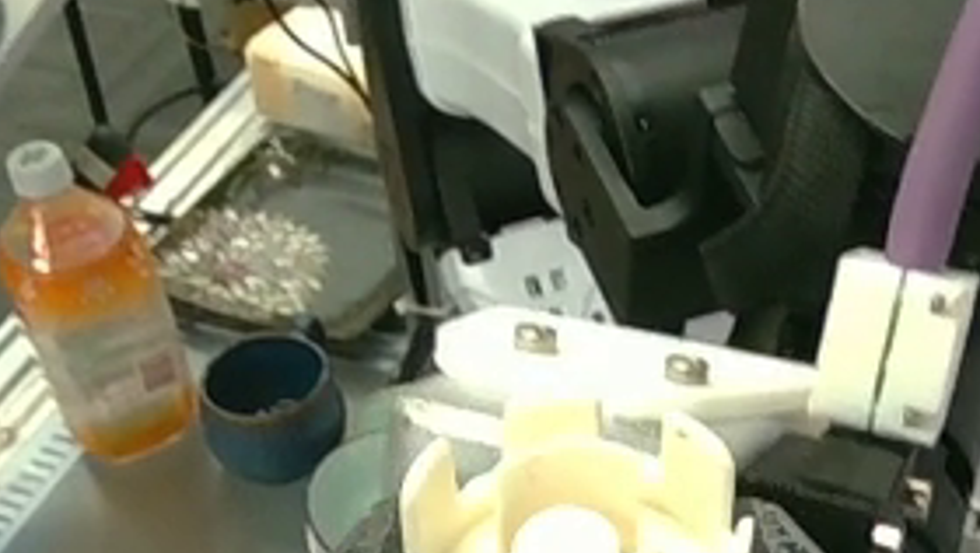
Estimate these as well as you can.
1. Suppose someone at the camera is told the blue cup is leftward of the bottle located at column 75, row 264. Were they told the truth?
No
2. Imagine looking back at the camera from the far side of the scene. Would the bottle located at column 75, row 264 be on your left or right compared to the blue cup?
Right
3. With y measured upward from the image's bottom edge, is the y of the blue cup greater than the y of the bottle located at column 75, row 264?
No
